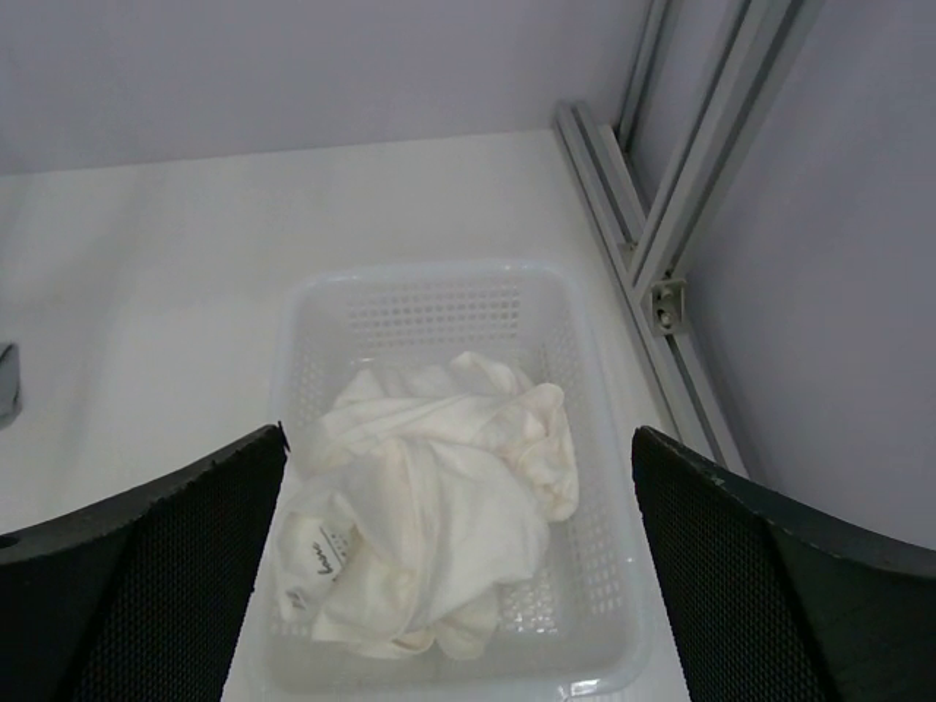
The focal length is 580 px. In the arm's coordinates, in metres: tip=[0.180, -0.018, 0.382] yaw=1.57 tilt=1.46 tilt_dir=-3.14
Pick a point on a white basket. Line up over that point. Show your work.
White basket: pixel (571, 639)
Where the gripper would land: (466, 632)
Gap right in the image: about 0.082 m
Gap up in the image: about -0.005 m
Image right, in the arm's axes = (cos(yaw), sin(yaw)) = (cos(1.57), sin(1.57)) = (0.001, 1.000)
Image up, in the arm's axes = (-sin(yaw), cos(yaw)) = (-1.000, 0.001)
Move = gap right * image right + gap up * image up = 0.082 * (0.001, 1.000) + (-0.005) * (-1.000, 0.001) = (0.005, 0.082) m
Goal = tip + move = (0.180, -0.018) + (0.005, 0.082) = (0.185, 0.064) m
Distance to move = sqrt(0.005^2 + 0.082^2) = 0.082 m
Lined up already (within 0.02 m)? 0.082 >= 0.02, so no
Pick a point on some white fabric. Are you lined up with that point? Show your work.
White fabric: pixel (440, 468)
Where the gripper would land: (466, 632)
Gap right in the image: about -0.018 m
Gap up in the image: about 0.102 m
Image right, in the arm's axes = (cos(yaw), sin(yaw)) = (cos(1.57), sin(1.57)) = (0.001, 1.000)
Image up, in the arm's axes = (-sin(yaw), cos(yaw)) = (-1.000, 0.001)
Move = gap right * image right + gap up * image up = -0.018 * (0.001, 1.000) + 0.102 * (-1.000, 0.001) = (-0.102, -0.018) m
Goal = tip + move = (0.180, -0.018) + (-0.102, -0.018) = (0.078, -0.036) m
Distance to move = sqrt((-0.102)^2 + (-0.018)^2) = 0.104 m
Lined up (within 0.02 m)? 0.104 >= 0.02, so no
